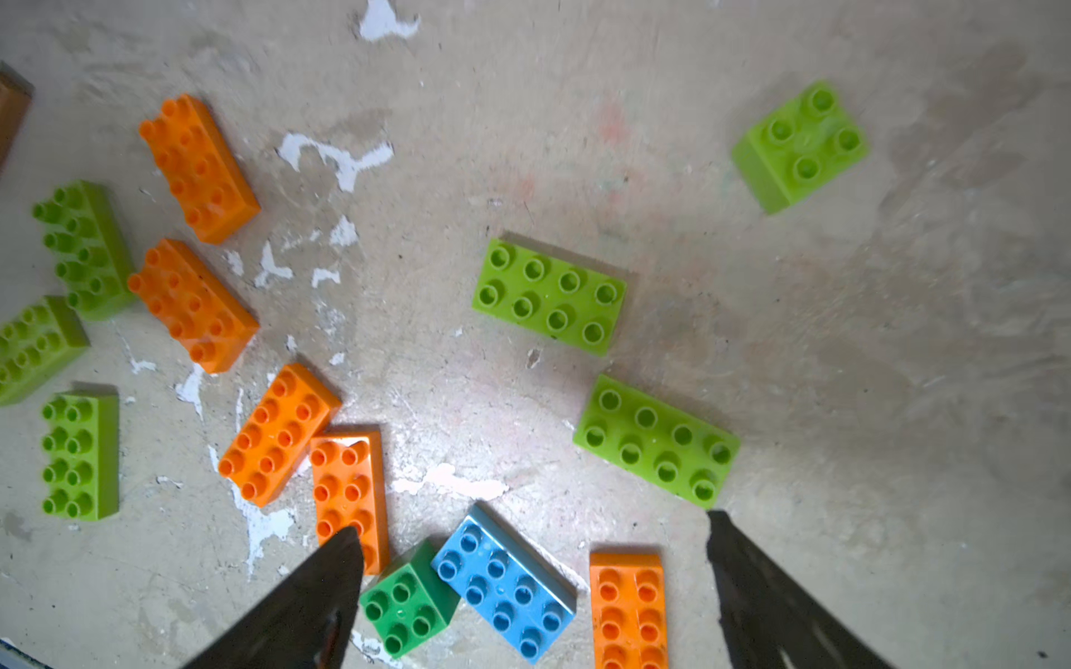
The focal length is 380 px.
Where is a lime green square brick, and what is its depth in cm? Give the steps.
Position in the image: (799, 144)
Opposite edges: (773, 112), (822, 185)
Size in the image = sqrt((822 - 773)^2 + (185 - 112)^2) = 88 px
Real size: about 3.2 cm
Distance = focal length * real size / size in the image = 380 * 3.2 / 88 = 13.8 cm
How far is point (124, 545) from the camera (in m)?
0.214
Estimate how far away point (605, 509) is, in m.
0.176
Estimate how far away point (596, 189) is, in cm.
17.1
